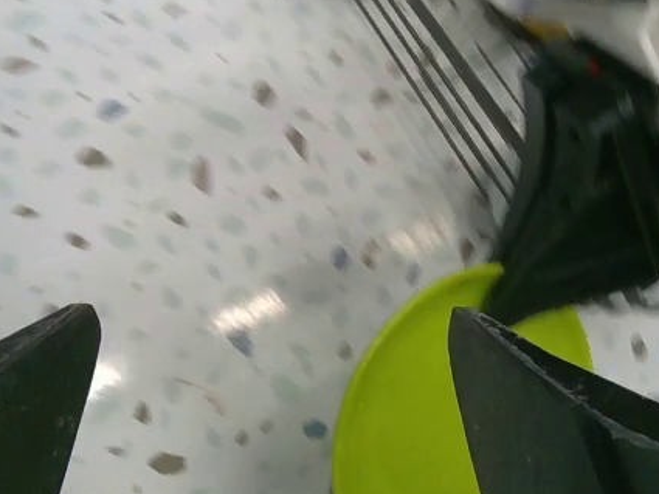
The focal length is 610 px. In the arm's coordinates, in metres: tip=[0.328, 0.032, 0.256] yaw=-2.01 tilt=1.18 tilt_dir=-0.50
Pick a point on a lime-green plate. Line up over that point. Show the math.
Lime-green plate: at (407, 493)
Going straight down, the gripper lands at: (222, 385)
Error right in the picture ≈ 0.083 m
Error up in the picture ≈ -0.054 m
Picture right, in the arm's axes = (cos(yaw), sin(yaw)) = (cos(-2.01), sin(-2.01)) = (-0.425, -0.905)
Picture up, in the arm's axes = (-sin(yaw), cos(yaw)) = (0.905, -0.425)
Move = error right × picture right + error up × picture up = 0.083 × (-0.425, -0.905) + (-0.054) × (0.905, -0.425) = (-0.084, -0.052) m
Target = tip + move = (0.328, 0.032) + (-0.084, -0.052) = (0.244, -0.020) m
Distance to move = √((-0.084)² + (-0.052)²) = 0.099 m
Lined up to begin with (within 0.02 m)? 0.099 ≥ 0.02, so no
